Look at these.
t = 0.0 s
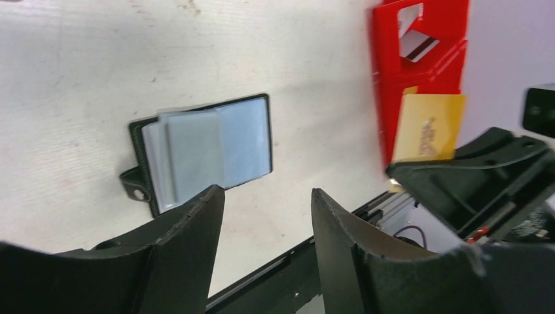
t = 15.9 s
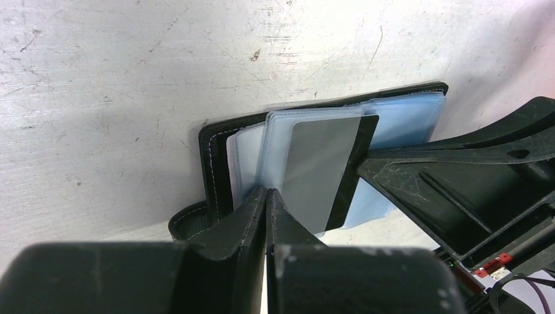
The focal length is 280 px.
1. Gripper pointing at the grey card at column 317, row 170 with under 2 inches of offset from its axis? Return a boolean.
True
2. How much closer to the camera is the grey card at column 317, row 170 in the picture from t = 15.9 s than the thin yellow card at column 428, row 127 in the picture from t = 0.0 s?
2.9 inches.
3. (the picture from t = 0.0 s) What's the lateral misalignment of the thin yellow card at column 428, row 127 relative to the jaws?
5.1 inches right.
